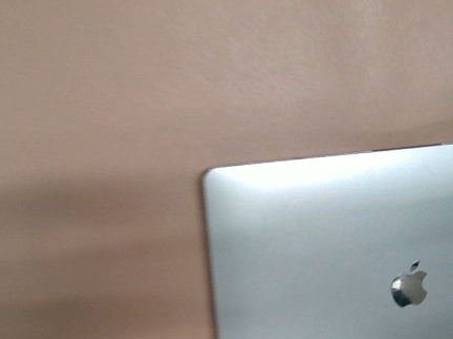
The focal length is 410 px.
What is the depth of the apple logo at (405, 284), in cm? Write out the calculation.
True size: about 2.8 cm
Endpoints: (390, 285), (423, 283)
Size in pixels = sqrt((423 - 390)^2 + (285 - 283)^2) = 33 px
Depth = focal length * true size / size in pixels = 410 * 2.8 / 33 = 34.8 cm
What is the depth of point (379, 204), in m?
0.305
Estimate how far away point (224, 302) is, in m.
0.312
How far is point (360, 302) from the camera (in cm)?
32.4
